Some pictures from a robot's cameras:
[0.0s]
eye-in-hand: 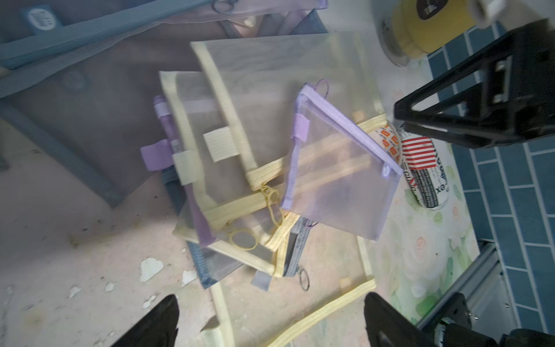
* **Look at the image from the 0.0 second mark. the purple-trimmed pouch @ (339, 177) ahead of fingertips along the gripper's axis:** 131 mm
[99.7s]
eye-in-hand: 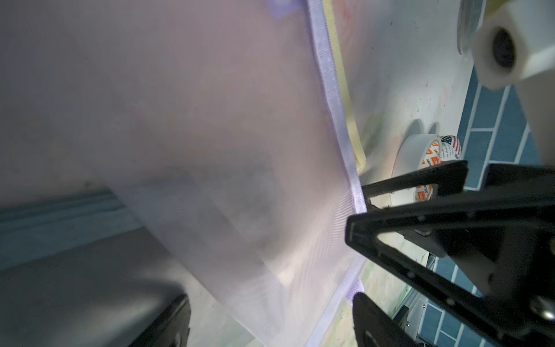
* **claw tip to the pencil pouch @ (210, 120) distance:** 80 mm
